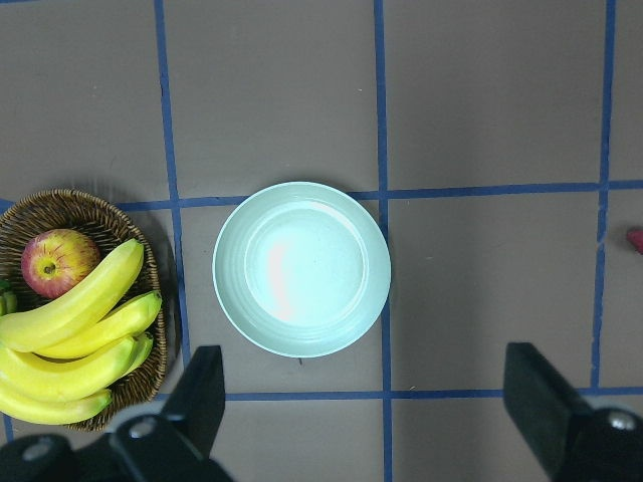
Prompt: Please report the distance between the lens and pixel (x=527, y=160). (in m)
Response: 0.512

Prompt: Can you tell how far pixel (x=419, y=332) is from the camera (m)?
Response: 0.544

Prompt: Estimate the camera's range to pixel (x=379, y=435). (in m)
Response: 0.563

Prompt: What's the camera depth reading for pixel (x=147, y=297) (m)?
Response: 0.496

